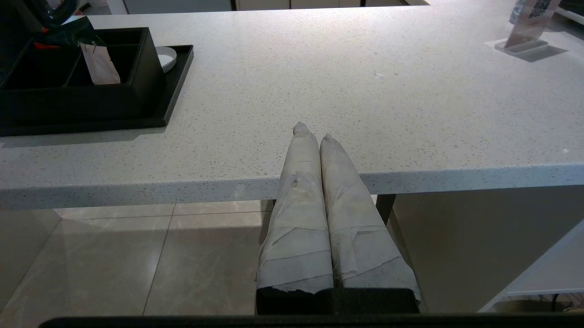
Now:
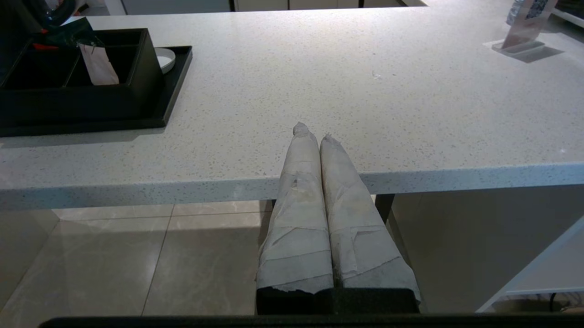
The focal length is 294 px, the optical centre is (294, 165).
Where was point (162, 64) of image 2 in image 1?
[163, 63]
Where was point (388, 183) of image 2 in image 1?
[390, 183]
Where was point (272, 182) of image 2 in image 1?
[273, 182]
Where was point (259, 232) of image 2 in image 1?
[260, 231]
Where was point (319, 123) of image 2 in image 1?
[320, 123]
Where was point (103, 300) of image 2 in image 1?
[105, 299]
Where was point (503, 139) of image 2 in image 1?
[506, 139]
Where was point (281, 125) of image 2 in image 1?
[282, 125]
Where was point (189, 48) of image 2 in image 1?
[190, 47]
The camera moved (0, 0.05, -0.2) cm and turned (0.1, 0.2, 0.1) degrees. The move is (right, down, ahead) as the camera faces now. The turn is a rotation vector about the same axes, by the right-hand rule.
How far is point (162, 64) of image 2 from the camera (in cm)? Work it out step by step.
In image 1: (163, 63)
Lens distortion: small
With the camera's turn undone = (163, 63) rotated by (-0.1, -0.2, -0.1) degrees = (162, 64)
Parallax in x = 162 - 162 = 0 px, too small to triangulate
Depth by eye ≈ 46.7 cm
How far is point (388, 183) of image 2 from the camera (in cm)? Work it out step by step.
In image 1: (390, 183)
Lens distortion: small
With the camera's turn undone = (390, 183) rotated by (-0.1, -0.2, -0.1) degrees = (389, 183)
Parallax in x = 389 - 388 = 1 px, too small to triangulate
Depth by eye ≈ 34.1 cm
